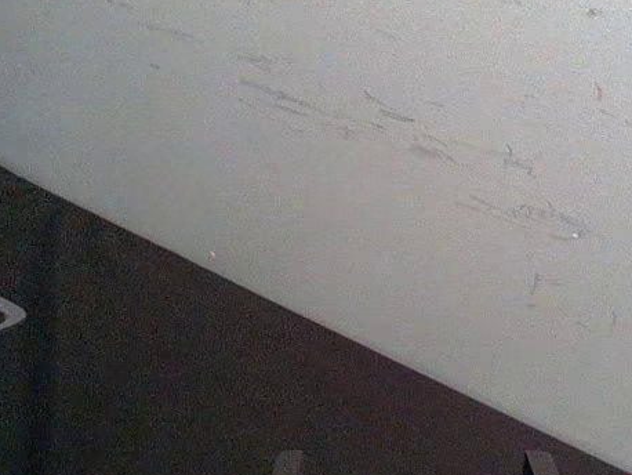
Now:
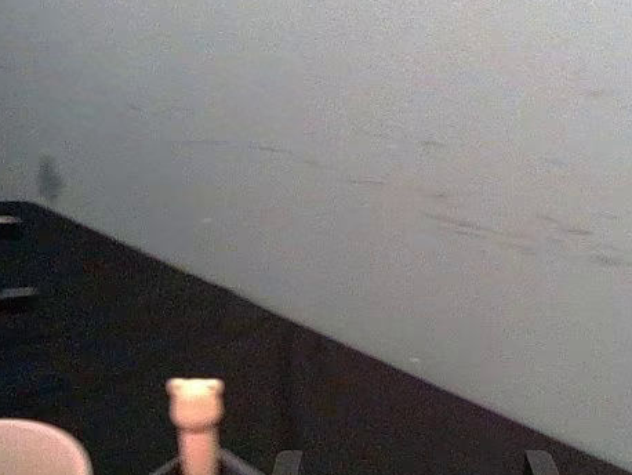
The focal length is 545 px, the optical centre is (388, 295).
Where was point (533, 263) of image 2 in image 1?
[351, 148]
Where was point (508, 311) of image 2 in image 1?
[320, 201]
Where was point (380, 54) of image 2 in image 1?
out of view
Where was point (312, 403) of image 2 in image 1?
[76, 285]
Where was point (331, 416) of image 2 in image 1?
[100, 300]
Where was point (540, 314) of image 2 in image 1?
[353, 206]
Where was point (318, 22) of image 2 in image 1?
out of view
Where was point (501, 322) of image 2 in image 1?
[311, 213]
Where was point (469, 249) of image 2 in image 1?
[285, 126]
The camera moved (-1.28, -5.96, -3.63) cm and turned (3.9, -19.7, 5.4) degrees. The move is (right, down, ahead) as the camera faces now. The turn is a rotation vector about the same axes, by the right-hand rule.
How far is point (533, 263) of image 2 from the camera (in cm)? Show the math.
Same point in image 1: (351, 148)
Lens distortion: small
With the camera's turn undone = (351, 148) rotated by (-3.9, 19.7, -5.4) degrees = (529, 179)
Shift in y = 179 − 263 = -84 px
Pixels from centre = 179 − 295 = -116 px
Depth = (focal length × move down − pixels from centre × move ahead) ÷ shift = (545 × (-5.96) − (-116) × (-3.63)) ÷ (-84) = (-3248.2 − 421.08) ÷ (-84) = -3669.28 ÷ (-84) = 43.7 cm
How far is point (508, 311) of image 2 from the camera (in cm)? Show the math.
Same point in image 1: (320, 201)
Lens distortion: small
With the camera's turn undone = (320, 201) rotated by (-3.9, 19.7, -5.4) degrees = (502, 236)
Shift in y = 236 − 311 = -75 px
Pixels from centre = 236 − 295 = -59 px
Depth = (focal length × move down − pixels from centre × move ahead) ÷ shift = (545 × (-5.96) − (-59) × (-3.63)) ÷ (-75) = (-3248.2 − 214.17) ÷ (-75) = -3462.37 ÷ (-75) = 46.2 cm
